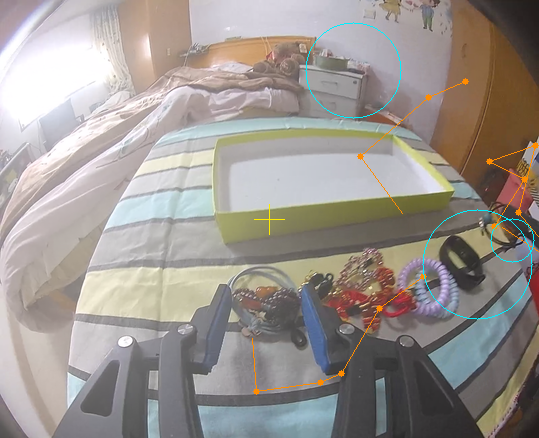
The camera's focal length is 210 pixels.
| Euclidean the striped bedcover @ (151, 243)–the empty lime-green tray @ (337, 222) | 0.17 m |
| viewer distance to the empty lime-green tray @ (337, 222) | 0.18 m |
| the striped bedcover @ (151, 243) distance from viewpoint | 0.17 m |
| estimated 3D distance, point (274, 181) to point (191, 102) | 0.64 m |
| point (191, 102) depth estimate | 0.61 m |
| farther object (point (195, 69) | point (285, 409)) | Point (195, 69) |
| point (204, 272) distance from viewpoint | 0.15 m |
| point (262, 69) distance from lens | 1.05 m |
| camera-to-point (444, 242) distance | 0.17 m |
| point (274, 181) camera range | 0.22 m |
